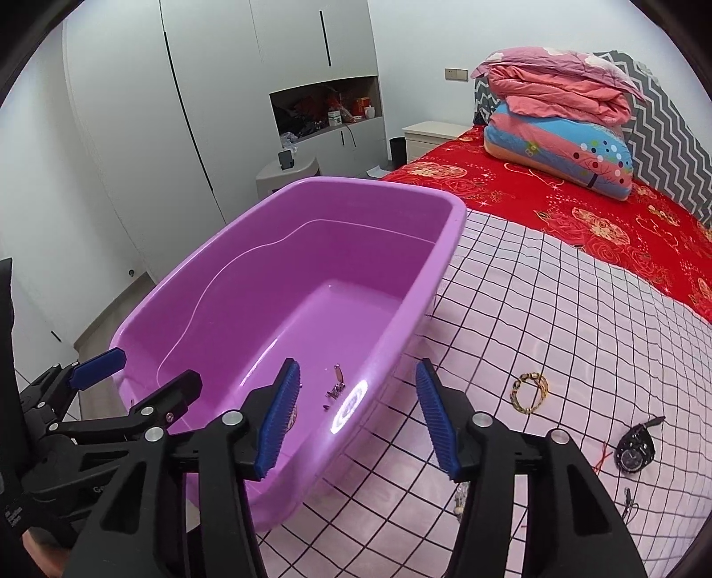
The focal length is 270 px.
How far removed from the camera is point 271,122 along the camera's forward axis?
1265mm

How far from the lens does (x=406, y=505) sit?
227 mm

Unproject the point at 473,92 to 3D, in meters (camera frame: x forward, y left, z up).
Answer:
(1.314, -0.782, 1.428)

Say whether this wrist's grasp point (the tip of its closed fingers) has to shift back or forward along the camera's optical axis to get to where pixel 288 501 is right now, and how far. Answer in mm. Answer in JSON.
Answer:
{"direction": "back", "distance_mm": 28}

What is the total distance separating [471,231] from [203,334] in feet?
1.747

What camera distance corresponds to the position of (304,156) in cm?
127.9

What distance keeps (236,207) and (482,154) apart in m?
1.291

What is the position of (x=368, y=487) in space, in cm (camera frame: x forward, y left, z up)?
(24.8, -1.1, -20.0)

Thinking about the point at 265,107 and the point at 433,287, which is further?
the point at 265,107

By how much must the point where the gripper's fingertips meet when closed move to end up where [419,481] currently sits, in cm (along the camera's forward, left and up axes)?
(11.5, -6.5, -15.5)

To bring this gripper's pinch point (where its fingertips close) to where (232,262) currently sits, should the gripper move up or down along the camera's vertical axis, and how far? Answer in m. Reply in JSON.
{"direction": "up", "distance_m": 0.087}

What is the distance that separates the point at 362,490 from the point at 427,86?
2236mm

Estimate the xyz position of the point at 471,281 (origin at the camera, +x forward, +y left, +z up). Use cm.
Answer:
(43.3, -19.0, 3.7)

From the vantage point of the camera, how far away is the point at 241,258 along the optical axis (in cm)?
32.2

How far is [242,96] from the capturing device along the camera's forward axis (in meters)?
1.046

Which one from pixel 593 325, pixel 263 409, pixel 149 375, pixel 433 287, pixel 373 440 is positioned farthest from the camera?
pixel 593 325

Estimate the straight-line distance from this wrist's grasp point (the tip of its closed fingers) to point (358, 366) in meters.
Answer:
0.233

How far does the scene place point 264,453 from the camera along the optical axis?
0.073 m

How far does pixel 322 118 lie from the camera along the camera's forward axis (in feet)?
5.782

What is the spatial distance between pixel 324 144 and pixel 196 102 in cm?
94.8

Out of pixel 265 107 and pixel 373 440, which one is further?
pixel 265 107

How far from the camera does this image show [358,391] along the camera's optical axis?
14.0cm

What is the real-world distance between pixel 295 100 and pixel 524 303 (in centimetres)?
207.6

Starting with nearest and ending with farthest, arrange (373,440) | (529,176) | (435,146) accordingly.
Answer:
(373,440) → (529,176) → (435,146)

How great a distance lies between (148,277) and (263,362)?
6.009ft

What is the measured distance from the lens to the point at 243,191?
1.367m

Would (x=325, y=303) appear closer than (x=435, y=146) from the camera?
Yes
